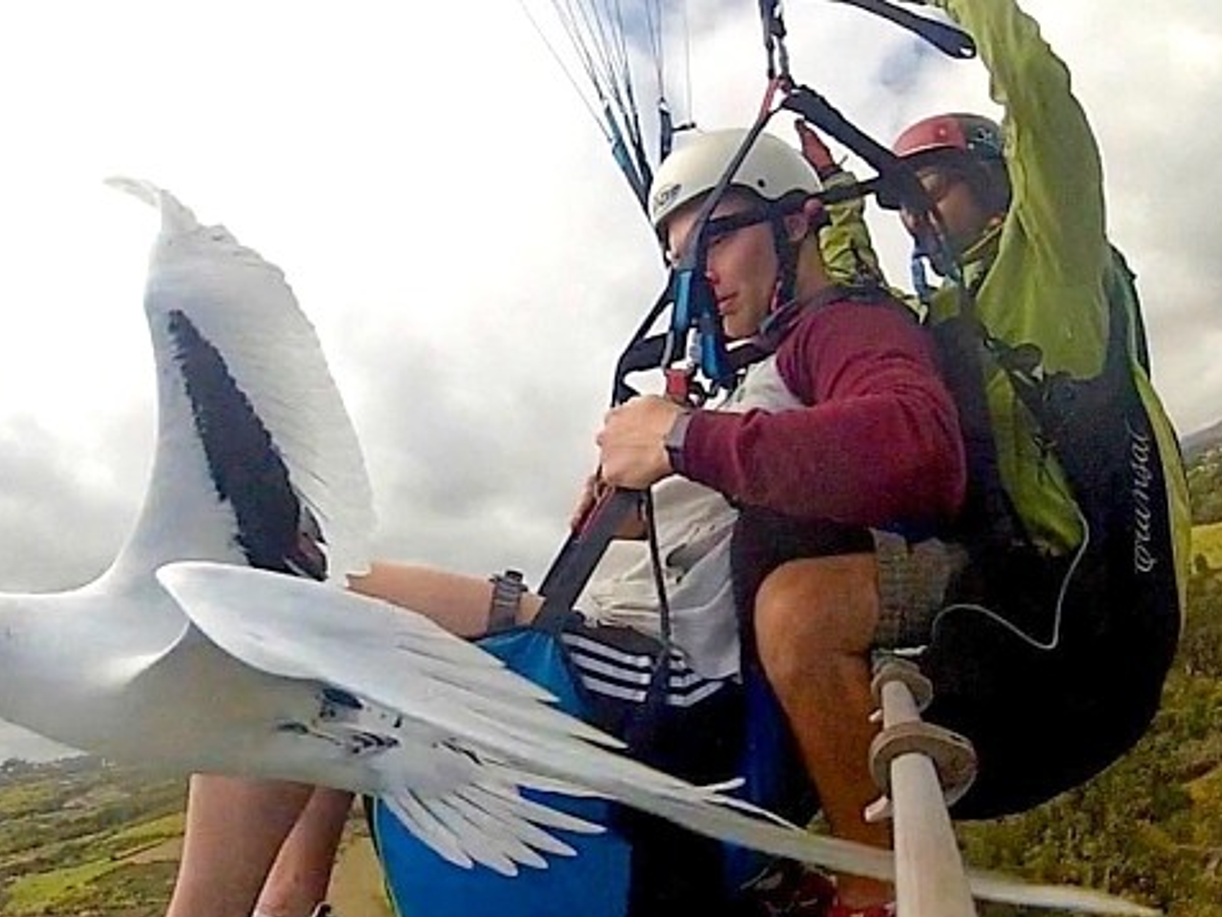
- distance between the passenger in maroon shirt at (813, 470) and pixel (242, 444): 3.0 ft
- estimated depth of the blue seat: 11.9 ft
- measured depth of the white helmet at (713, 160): 11.8 ft
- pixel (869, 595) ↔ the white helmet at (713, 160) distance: 2.2 ft
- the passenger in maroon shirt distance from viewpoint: 10.7 ft
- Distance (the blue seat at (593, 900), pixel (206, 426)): 3.0 ft
